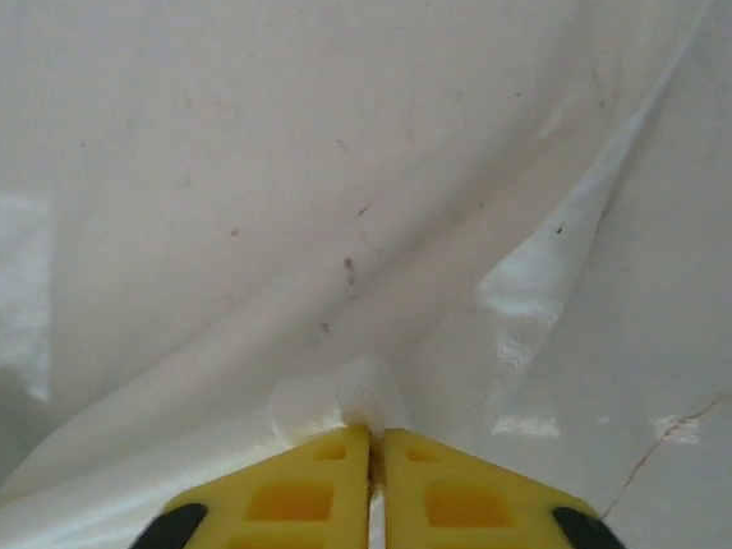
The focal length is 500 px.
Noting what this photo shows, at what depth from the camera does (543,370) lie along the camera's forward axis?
0.130m

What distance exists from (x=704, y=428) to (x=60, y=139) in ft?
0.650

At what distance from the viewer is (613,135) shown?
0.109m

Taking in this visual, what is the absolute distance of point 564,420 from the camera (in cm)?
13.2

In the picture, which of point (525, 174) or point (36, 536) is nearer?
point (525, 174)

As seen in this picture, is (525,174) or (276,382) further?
(276,382)

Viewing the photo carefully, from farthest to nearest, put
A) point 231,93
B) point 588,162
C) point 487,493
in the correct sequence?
point 231,93, point 588,162, point 487,493

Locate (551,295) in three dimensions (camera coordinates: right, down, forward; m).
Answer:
(0.046, 0.005, 0.123)

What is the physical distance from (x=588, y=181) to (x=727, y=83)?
3.2 centimetres

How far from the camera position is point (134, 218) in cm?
15.5

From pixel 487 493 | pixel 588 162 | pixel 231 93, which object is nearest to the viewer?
pixel 487 493

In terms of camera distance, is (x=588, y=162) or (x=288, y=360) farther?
(x=288, y=360)

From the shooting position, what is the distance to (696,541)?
131mm

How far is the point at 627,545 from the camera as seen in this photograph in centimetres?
13.8

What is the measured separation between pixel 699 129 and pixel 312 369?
0.374 feet

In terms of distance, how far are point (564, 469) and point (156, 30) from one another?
0.163 meters

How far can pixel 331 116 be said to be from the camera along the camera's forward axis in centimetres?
12.7

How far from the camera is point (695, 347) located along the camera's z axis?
0.117 meters

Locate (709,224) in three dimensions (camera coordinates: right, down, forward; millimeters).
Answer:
(76, -11, 109)

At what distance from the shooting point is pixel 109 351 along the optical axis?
17.5cm

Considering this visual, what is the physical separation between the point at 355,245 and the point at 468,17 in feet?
0.200

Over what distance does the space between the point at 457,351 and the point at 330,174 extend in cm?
5.8

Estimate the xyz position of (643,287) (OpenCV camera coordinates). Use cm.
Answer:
(6.5, 0.3, 11.7)
